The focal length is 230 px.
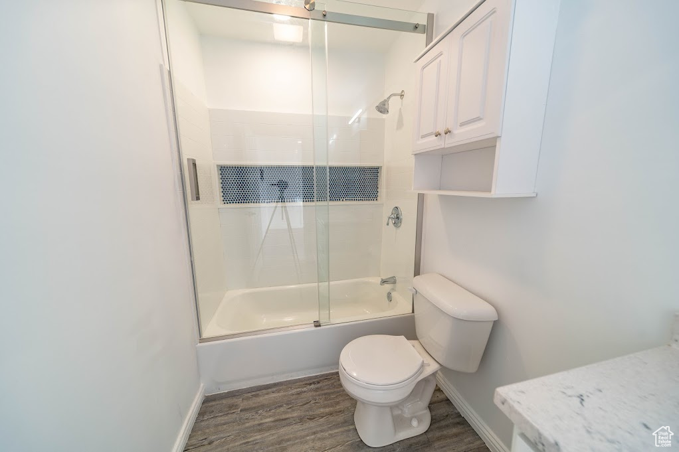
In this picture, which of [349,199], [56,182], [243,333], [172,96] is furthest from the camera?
[349,199]

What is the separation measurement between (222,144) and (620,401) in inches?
96.3

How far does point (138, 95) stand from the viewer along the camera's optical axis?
0.98m

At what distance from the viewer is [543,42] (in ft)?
2.68

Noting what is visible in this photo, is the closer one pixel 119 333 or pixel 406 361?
pixel 119 333

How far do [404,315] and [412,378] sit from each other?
67cm

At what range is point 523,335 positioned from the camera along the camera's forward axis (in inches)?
39.8

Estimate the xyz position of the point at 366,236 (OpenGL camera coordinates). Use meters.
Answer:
(0.27, -0.11, -2.32)

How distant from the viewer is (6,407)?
479mm

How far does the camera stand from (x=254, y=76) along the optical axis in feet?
6.53

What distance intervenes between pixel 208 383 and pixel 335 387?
32.8 inches

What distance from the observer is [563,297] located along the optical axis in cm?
86

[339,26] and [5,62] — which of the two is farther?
[339,26]

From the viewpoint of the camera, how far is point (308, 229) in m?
2.29

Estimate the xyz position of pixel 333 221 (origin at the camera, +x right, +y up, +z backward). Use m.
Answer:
(-0.06, 0.05, -2.25)

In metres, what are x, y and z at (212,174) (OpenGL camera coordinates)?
(-1.07, 0.43, -1.93)

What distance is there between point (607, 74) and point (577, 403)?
92cm

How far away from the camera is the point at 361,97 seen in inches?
82.4

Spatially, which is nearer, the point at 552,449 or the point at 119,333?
the point at 552,449

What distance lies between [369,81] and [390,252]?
1.58 meters

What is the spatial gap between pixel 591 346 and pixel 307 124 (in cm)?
223

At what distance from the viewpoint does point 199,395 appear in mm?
1435

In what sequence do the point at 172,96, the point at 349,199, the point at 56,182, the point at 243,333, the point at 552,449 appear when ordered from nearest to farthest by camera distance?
the point at 552,449 → the point at 56,182 → the point at 172,96 → the point at 243,333 → the point at 349,199
